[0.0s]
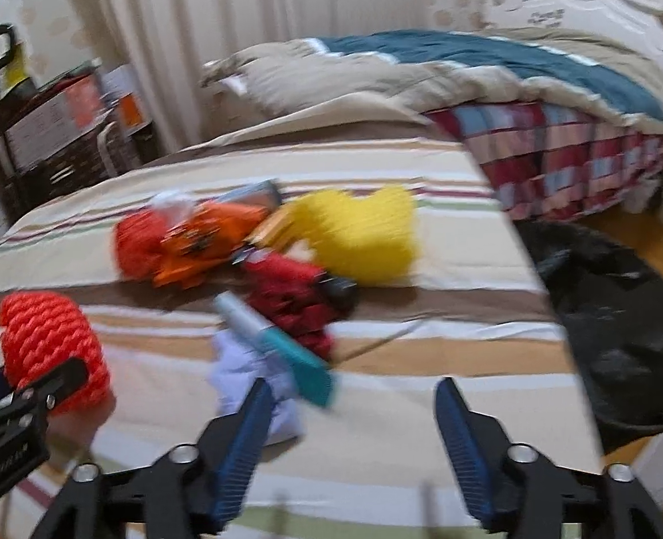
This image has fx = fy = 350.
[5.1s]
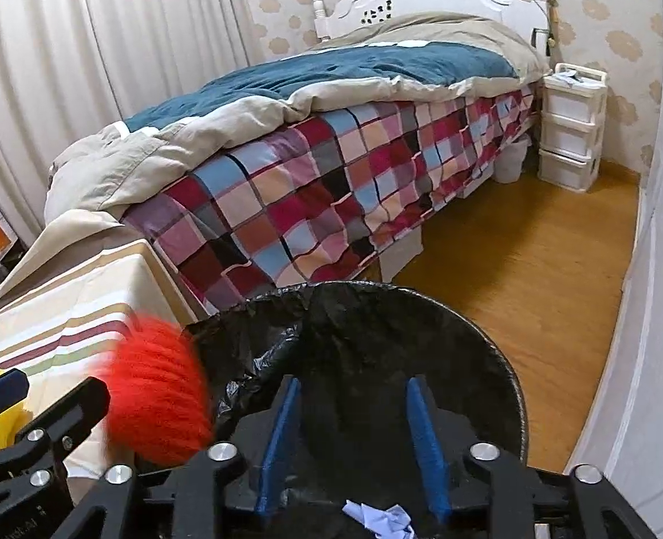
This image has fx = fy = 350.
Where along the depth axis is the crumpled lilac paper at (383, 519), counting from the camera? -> about 227 millimetres
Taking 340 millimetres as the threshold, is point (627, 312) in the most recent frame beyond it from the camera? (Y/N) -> Y
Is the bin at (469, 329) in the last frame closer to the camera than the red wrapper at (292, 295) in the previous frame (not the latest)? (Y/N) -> N
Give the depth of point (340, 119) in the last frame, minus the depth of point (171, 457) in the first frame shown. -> 565 millimetres
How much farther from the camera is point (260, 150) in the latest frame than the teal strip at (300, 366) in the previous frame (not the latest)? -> 386 millimetres
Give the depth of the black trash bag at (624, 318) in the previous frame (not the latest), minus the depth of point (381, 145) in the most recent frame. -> -415 millimetres
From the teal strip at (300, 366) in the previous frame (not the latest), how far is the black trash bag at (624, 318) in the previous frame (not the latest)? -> about 389 millimetres
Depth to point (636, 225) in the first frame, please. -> about 1178 millimetres
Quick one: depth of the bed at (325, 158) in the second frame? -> about 633 millimetres
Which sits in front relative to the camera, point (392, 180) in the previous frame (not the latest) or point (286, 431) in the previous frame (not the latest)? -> point (286, 431) in the previous frame (not the latest)
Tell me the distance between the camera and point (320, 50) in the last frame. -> about 1805 millimetres
